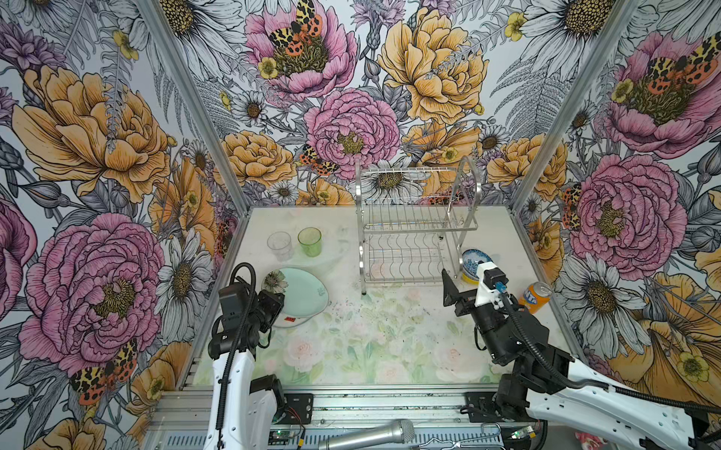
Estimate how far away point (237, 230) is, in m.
1.22
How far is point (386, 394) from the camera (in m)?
0.80
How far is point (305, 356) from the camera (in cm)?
84.5
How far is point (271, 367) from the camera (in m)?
0.82
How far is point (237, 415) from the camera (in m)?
0.45
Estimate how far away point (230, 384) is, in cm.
48.6
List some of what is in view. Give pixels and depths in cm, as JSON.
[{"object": "green glass jar", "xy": [308, 239], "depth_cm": 103.6}, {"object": "clear glass cup", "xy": [282, 247], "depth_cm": 100.1}, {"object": "aluminium front rail frame", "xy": [172, 411], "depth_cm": 78.0}]
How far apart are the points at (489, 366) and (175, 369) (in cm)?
91.7
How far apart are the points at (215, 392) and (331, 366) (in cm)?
40.7
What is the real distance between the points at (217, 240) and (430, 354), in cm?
85.5
